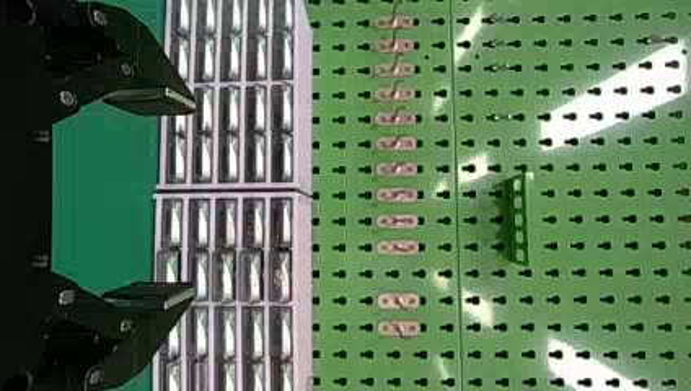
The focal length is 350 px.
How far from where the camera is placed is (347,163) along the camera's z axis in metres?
0.685

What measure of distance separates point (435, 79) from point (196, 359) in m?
0.646

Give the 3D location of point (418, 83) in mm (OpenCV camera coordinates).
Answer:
(140, -227, 692)

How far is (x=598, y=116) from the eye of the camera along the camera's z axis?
681 mm

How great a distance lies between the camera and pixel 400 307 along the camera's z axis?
2.159 ft

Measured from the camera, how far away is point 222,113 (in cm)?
54.9

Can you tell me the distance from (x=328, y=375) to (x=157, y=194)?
43.9cm

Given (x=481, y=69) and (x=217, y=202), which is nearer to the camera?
(x=217, y=202)

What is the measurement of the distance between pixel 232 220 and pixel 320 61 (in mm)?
377

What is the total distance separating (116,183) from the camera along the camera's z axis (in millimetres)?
468

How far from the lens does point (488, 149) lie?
0.677m

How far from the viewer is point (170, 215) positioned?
0.537 meters

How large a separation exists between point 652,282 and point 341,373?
1.976 feet

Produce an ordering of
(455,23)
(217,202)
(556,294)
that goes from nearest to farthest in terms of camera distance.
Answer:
(217,202) < (556,294) < (455,23)

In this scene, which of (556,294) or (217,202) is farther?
(556,294)

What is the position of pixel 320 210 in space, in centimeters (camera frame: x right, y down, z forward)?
(-5.2, 2.3, 68.0)

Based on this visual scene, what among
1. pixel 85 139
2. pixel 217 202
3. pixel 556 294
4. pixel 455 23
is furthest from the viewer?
pixel 455 23

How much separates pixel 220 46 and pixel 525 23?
58.1cm

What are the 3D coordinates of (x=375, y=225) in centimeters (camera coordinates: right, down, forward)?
(5.4, 5.1, 67.4)

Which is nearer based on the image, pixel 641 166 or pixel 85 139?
pixel 85 139

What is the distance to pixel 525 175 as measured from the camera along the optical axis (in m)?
0.600

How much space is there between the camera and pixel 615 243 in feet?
2.142

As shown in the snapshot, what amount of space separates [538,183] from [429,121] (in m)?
0.239
